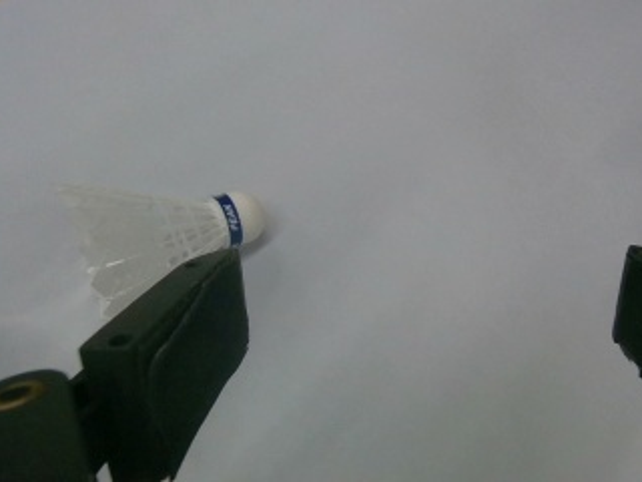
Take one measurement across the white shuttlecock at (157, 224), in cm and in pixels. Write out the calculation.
True size ≈ 6.8 cm
Endpoints: (83, 251), (241, 194)
Size in the image = √((241 - 83)² + (251 - 194)²) = 168 px
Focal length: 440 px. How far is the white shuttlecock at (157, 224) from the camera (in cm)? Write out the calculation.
Distance = focal length × true size / size in the image = 440 × 6.8 / 168 = 17.8 cm
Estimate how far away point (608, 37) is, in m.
0.349
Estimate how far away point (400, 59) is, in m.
0.292
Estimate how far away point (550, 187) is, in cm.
27.5
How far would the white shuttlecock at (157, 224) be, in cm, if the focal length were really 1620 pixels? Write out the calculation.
Distance = focal length × true size / size in the image = 1620 × 6.8 / 168 = 65.6 cm
